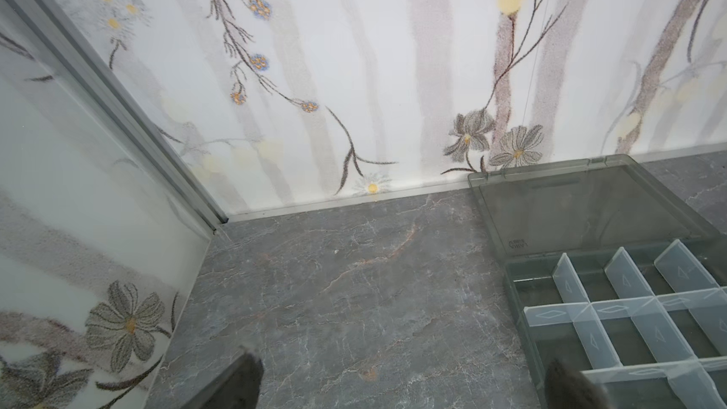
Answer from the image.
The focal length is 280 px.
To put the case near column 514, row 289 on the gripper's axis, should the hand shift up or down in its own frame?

down

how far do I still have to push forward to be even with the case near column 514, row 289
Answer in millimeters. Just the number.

204

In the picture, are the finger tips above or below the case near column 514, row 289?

Below.

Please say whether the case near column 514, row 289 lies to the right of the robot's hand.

Yes.

